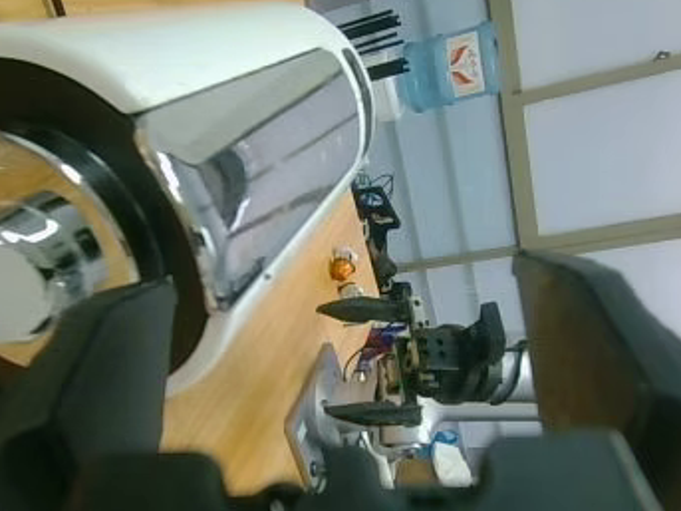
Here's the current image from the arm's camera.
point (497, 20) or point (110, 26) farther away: Point (497, 20)
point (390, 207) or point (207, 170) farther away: Point (390, 207)
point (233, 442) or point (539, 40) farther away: Point (539, 40)
